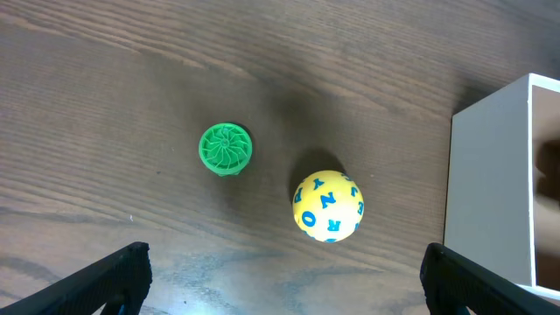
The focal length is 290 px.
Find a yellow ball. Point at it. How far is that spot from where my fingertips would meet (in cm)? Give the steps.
Where the fingertips would meet: at (279, 258), depth ≈ 9.5 cm
Yellow ball: at (327, 204), depth ≈ 24.0 cm
Ahead = object depth - fingertip depth = 24.0 - 9.5 = 14.5 cm
Right of the fingertips ≈ 3.9 cm
Down from the fingertips ≈ 0.5 cm
Straight-line distance = √(ahead² + right² + down²) = √(14.5² + 3.9² + 0.5²) = 15.0 cm
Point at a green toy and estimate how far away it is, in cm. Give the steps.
Pixel: (226, 143)
Opposite edges: (207, 167), (244, 130)
Size in the image = √((244 - 207)² + (167 - 130)²) = 52 px
Physical size ≈ 5.1 cm
Distance = focal length × physical size / size in the image = 290 × 5.1 / 52 = 28.4 cm
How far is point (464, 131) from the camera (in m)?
0.323
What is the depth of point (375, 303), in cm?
28.5
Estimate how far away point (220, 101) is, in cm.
31.8
